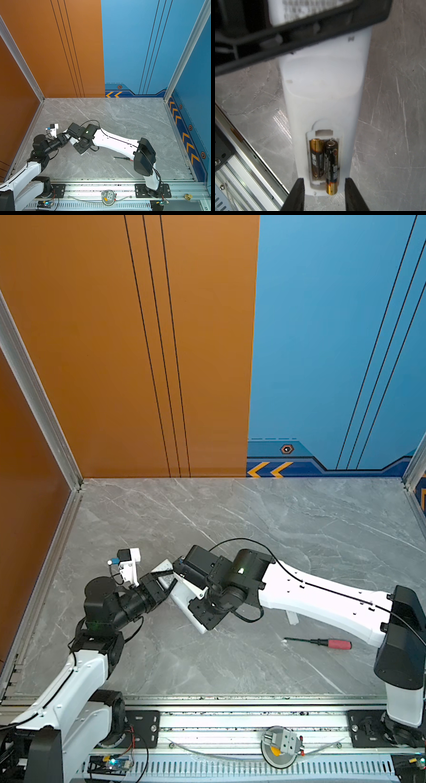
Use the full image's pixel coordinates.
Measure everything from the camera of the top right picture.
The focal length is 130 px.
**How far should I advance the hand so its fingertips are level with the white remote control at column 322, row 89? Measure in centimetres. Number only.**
0.8

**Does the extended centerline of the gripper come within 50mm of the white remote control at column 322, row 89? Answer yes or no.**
No.

